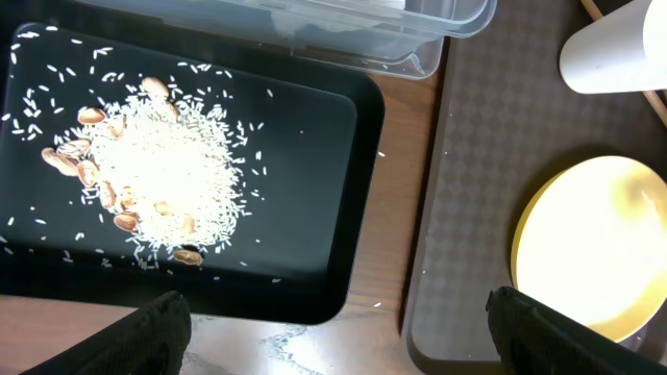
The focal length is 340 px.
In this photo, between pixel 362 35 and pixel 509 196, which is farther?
pixel 509 196

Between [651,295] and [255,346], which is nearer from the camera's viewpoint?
[255,346]

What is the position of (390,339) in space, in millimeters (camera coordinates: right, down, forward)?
(49, 137, 307)

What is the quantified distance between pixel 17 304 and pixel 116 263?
0.242 ft

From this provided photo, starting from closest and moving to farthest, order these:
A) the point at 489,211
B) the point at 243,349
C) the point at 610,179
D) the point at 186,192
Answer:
the point at 186,192, the point at 243,349, the point at 489,211, the point at 610,179

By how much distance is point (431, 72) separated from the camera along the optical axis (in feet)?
0.932

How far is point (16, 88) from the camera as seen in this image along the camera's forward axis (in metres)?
0.232

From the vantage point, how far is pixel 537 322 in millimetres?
70

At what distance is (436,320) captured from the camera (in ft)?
1.023

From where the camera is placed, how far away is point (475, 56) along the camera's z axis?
0.293 m

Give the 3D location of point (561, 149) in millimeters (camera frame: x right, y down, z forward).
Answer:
(214, -37, 319)

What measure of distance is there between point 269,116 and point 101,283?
17.6 cm

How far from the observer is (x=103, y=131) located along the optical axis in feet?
0.798

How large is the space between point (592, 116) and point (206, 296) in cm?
38.3

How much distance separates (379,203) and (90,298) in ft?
0.740

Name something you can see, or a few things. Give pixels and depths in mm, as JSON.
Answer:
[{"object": "cup", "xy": [615, 47], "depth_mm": 249}, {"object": "plate", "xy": [594, 250], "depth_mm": 337}, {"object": "brown tray", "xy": [469, 208], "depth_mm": 307}, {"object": "black tray", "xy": [344, 208], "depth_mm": 283}]

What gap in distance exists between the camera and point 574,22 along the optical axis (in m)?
0.309

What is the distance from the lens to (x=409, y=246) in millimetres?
301
